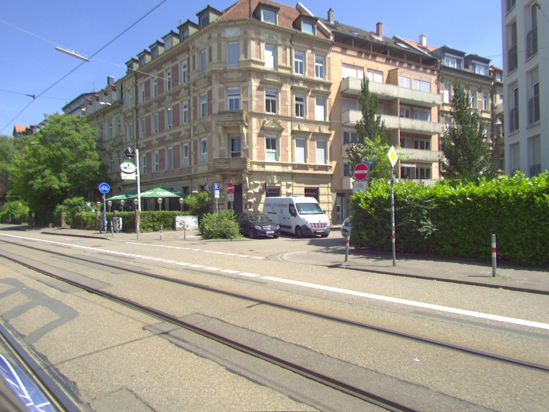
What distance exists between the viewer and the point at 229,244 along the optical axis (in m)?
17.2

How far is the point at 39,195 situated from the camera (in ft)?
110

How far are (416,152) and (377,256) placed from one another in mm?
24575

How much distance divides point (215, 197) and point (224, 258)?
11.7 m

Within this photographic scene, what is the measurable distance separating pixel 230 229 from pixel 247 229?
1434mm

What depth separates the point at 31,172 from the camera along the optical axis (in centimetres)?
3326

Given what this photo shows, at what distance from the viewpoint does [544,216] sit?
8022mm

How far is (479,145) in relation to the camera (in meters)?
28.4

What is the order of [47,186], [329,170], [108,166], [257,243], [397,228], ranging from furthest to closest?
[108,166] > [47,186] > [329,170] > [257,243] > [397,228]

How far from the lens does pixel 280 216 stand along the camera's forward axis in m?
22.0

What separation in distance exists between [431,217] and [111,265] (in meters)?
9.48

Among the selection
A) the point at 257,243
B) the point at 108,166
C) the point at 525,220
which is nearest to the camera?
the point at 525,220

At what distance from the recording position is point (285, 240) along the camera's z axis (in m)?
19.9

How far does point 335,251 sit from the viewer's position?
12.9 meters

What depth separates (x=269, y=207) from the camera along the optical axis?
2358 cm

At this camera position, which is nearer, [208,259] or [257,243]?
[208,259]

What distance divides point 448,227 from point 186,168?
78.3ft

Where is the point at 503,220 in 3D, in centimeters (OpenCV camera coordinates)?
(594, 37, 866)

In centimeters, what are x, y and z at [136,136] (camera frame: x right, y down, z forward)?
(-1434, -708, 3621)

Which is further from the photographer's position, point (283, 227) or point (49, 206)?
point (49, 206)

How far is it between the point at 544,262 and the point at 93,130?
48.5 meters

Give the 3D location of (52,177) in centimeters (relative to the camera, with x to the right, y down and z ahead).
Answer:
(-2123, -267, 3349)

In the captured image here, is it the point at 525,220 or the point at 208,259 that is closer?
the point at 525,220
